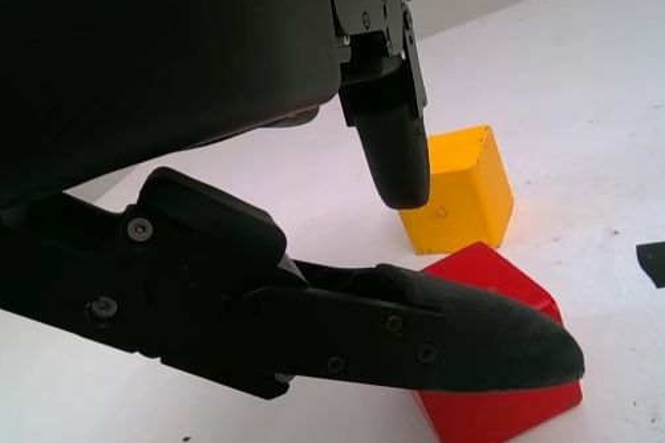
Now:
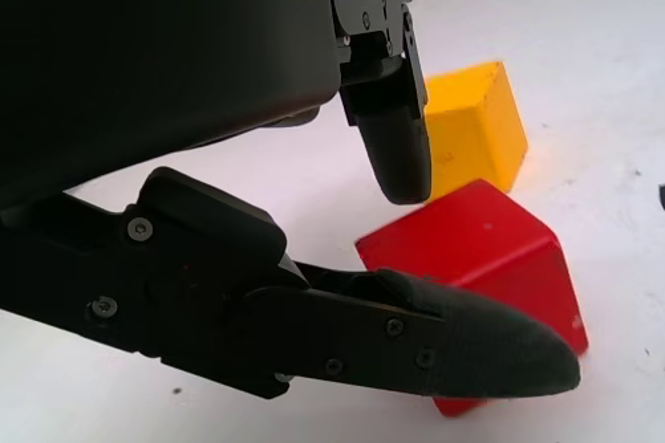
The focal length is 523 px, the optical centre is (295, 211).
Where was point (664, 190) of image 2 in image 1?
[641, 250]
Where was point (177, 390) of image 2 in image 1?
[186, 438]
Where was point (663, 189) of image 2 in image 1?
[639, 248]
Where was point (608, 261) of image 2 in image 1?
[594, 316]
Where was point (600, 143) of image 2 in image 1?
[581, 203]
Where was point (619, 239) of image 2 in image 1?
[603, 295]
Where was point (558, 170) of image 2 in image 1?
[543, 227]
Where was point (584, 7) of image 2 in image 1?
[559, 71]
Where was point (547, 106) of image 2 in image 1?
[530, 165]
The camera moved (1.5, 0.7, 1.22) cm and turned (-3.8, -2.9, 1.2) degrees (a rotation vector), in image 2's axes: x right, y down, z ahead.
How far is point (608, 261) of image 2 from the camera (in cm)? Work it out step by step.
Match in image 1: (594, 316)
Lens distortion: small
Corrected for the turn = (594, 316) rotated by (3.8, 2.9, -1.2) degrees = (629, 276)
Shift in x = 629 - 608 = 21 px
Pixels from centre = 629 - 295 = 334 px
Depth = (focal length × move right - pixels from centre × move ahead) / shift = (523 × 1.5 - 334 × 1.22) / 21 = (784.5 - 407.48) / 21 = 377.02 / 21 = 18.0 cm
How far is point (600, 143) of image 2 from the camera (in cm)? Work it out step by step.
Match in image 1: (581, 203)
Lens distortion: small
Corrected for the turn = (581, 203) rotated by (3.8, 2.9, -1.2) degrees = (617, 161)
Shift in y = 161 - 143 = 18 px
Pixels from centre = 161 - 211 = -50 px
Depth = (focal length × move down - pixels from centre × move ahead) / shift = (523 × 0.7 - (-50) × 1.22) / 18 = (366.1 - (-61)) / 18 = 427.1 / 18 = 23.7 cm
